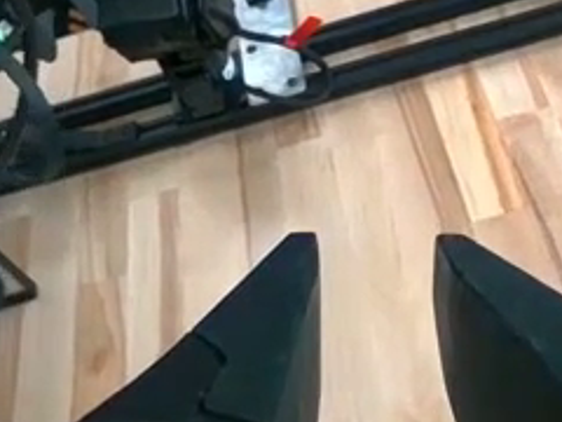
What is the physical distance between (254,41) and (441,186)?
0.216 metres

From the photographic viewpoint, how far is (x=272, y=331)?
0.252 ft

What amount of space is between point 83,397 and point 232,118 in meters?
0.250

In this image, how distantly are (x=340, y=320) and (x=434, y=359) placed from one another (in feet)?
0.233

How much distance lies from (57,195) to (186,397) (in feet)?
2.104

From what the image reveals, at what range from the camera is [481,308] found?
0.266 ft

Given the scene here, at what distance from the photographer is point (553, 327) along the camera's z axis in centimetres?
7.5

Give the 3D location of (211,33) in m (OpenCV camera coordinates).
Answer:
(-0.052, -0.135, 0.572)

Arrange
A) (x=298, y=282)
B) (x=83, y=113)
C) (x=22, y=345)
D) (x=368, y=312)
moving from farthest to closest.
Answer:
1. (x=83, y=113)
2. (x=22, y=345)
3. (x=368, y=312)
4. (x=298, y=282)

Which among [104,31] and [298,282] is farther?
[104,31]

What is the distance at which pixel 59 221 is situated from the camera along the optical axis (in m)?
0.662

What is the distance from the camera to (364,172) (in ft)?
1.963

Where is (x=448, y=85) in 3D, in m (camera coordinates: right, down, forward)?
(0.140, -0.105, 0.621)

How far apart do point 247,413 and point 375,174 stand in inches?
21.18

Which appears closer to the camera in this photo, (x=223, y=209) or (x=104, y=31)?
(x=104, y=31)

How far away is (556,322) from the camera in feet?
0.247

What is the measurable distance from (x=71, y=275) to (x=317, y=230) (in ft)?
0.668

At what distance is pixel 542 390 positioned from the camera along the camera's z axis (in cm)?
6.7

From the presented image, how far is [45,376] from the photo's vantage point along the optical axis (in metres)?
0.583

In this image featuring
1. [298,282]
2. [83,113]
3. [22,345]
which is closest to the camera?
[298,282]

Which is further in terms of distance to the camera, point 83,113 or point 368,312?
point 83,113

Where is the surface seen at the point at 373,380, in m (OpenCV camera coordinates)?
(0.061, 0.110, 0.508)

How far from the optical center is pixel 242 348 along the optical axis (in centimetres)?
7.3
